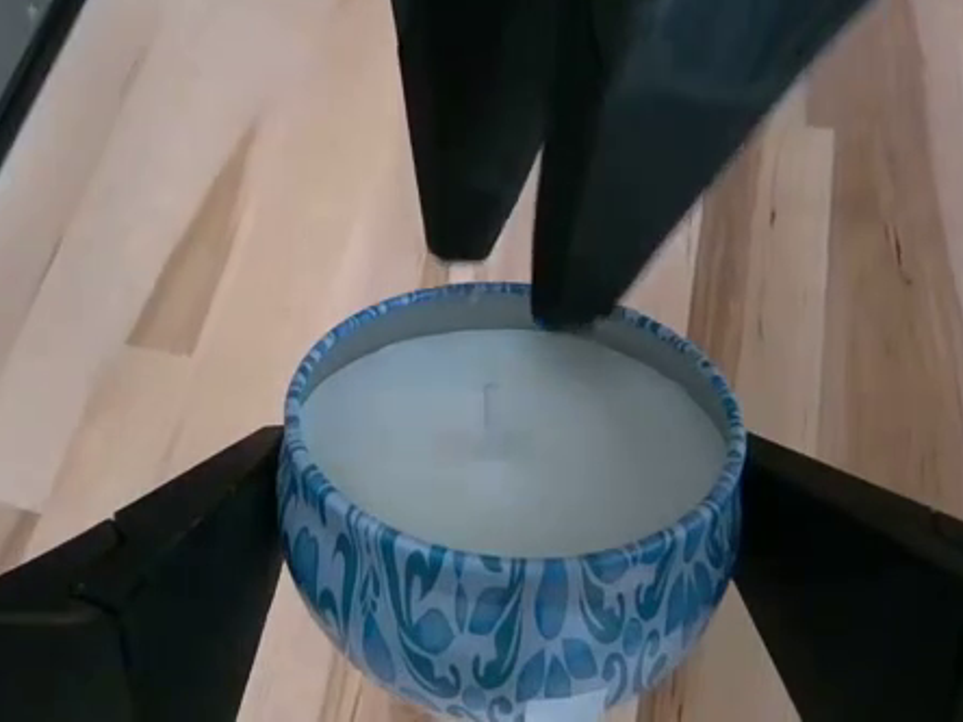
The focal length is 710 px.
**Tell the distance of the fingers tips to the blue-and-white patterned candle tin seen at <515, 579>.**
approximately 3.6 centimetres

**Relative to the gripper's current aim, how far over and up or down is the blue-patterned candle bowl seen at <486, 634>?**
0.6 centimetres left; 0.2 centimetres down

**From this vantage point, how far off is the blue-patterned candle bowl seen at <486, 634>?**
approximately 7.6 centimetres

